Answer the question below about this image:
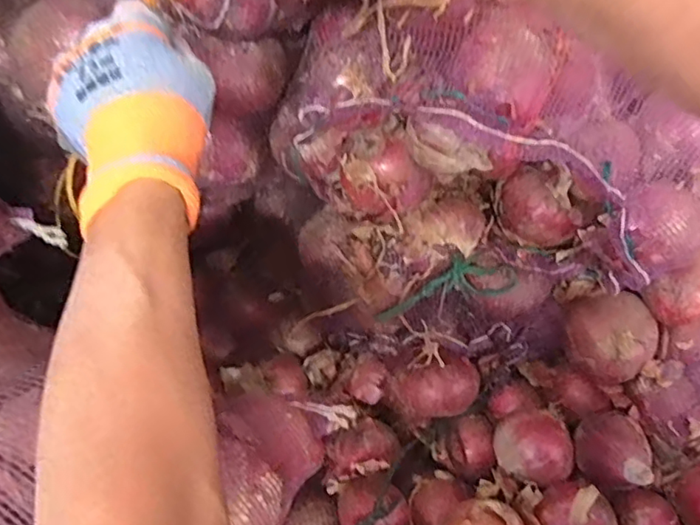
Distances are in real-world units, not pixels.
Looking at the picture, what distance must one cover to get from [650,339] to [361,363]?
330 mm

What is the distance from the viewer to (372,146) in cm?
51.7

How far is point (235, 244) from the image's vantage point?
784mm

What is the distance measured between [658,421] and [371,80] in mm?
467

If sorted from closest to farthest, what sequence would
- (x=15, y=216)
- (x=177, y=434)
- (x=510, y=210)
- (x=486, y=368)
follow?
(x=177, y=434) < (x=15, y=216) < (x=510, y=210) < (x=486, y=368)

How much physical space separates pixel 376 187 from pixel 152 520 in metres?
0.374

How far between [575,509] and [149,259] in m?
0.475

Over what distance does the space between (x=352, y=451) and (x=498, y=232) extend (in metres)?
0.293

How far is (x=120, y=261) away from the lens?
24.5 centimetres

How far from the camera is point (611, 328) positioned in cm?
54.7

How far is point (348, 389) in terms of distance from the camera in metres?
0.692

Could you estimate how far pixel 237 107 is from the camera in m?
0.522

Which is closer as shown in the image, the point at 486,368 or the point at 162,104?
the point at 162,104

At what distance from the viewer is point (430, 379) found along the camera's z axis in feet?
1.966

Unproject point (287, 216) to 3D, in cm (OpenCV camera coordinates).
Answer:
(-8.2, -5.9, 75.4)

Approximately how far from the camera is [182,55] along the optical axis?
12.34 inches

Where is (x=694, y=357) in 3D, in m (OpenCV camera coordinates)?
(0.375, 0.103, 0.572)

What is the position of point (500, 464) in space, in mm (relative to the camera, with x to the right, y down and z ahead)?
(164, 219, 578)

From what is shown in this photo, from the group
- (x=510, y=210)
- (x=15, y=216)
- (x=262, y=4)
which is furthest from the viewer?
(x=510, y=210)

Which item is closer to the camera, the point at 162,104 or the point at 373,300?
the point at 162,104

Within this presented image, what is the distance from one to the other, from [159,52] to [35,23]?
0.250 metres

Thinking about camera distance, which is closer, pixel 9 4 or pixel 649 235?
pixel 649 235

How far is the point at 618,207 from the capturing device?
1.472ft
